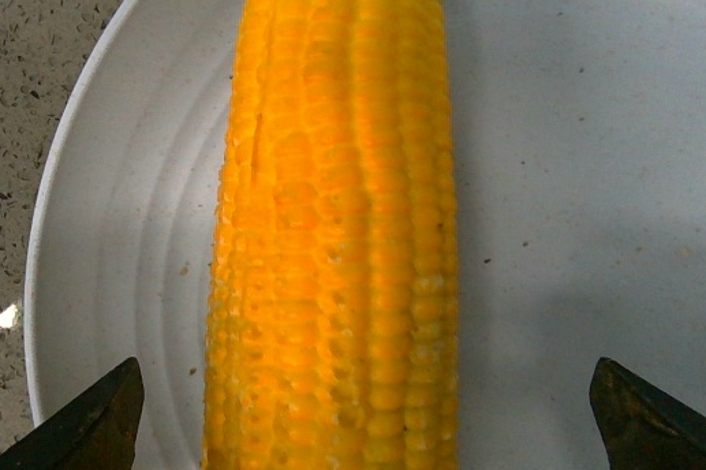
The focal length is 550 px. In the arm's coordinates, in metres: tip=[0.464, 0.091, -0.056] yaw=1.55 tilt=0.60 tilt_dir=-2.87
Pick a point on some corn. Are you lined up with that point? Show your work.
Corn: at (339, 230)
Spot straight below the gripper: (354, 371)
Error right in the picture ≈ 0.000 m
Error up in the picture ≈ 0.024 m
Picture right, in the arm's axes = (cos(yaw), sin(yaw)) = (cos(1.55), sin(1.55)) = (0.021, 1.000)
Picture up, in the arm's axes = (-sin(yaw), cos(yaw)) = (-1.000, 0.021)
Move = error right × picture right + error up × picture up = 0.000 × (0.021, 1.000) + 0.024 × (-1.000, 0.021) = (-0.024, 0.001) m
Goal = tip + move = (0.464, 0.091) + (-0.024, 0.001) = (0.440, 0.092) m
Distance to move = √((-0.024)² + 0.001²) = 0.024 m
Lined up (within 0.02 m)? 0.024 ≥ 0.02, so no
